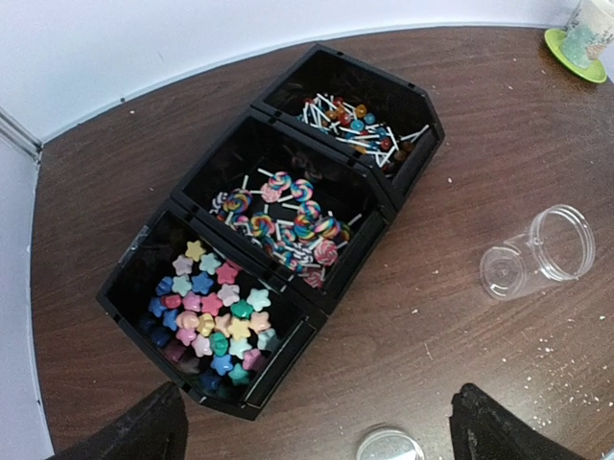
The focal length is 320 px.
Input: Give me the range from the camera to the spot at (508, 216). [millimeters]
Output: 338 mm
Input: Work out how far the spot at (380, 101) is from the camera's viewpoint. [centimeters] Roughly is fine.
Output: 35 cm
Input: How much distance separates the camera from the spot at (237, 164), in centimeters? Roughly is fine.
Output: 33 cm
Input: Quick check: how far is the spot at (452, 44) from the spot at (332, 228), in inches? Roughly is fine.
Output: 16 in
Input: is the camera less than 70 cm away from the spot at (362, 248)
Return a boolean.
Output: True
